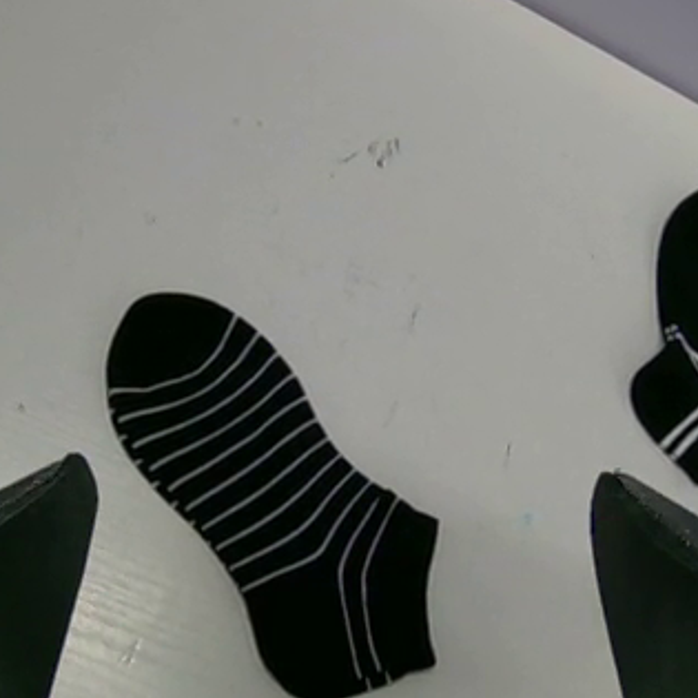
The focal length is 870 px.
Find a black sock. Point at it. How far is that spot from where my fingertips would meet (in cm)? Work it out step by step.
Where the fingertips would meet: at (341, 487), depth ≈ 14.9 cm
Black sock: at (326, 557), depth ≈ 38.9 cm
Ahead = object depth - fingertip depth = 38.9 - 14.9 = 24.0 cm
Right of the fingertips ≈ -1.6 cm
Down from the fingertips ≈ 6.0 cm
Straight-line distance = √(ahead² + right² + down²) = √(24.0² + (-1.6)² + 6.0²) = 24.8 cm
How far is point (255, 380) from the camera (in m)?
0.406
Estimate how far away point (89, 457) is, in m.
0.379
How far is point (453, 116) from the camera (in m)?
0.521
